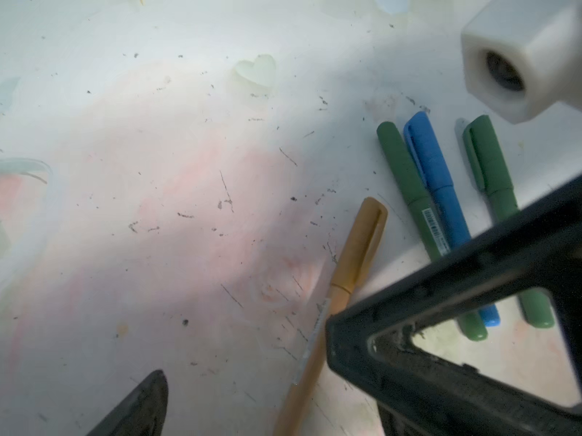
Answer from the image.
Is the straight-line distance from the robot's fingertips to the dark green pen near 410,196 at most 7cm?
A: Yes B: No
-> B
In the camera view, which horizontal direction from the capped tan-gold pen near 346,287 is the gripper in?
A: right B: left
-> B
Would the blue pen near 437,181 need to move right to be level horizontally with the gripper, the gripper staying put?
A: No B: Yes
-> A
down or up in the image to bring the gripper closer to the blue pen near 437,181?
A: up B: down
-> A
